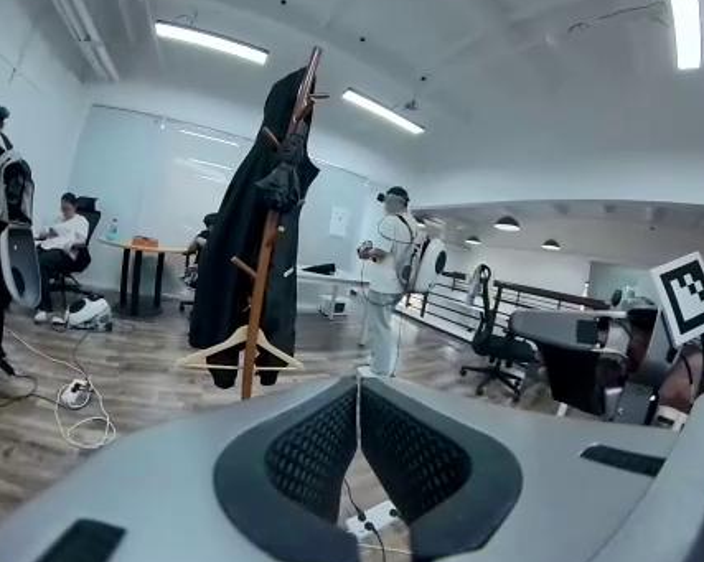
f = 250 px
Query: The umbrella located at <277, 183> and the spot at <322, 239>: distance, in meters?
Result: It's about 3.494 meters.
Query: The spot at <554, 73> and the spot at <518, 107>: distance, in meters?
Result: It's about 0.807 meters.
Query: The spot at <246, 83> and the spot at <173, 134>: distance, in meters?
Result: It's about 1.303 meters.
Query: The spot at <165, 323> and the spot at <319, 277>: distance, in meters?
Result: It's about 1.738 meters.
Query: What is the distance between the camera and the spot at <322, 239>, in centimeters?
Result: It's 408.1 centimeters away.
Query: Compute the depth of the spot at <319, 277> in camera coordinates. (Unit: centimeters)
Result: Around 250.9 centimeters.
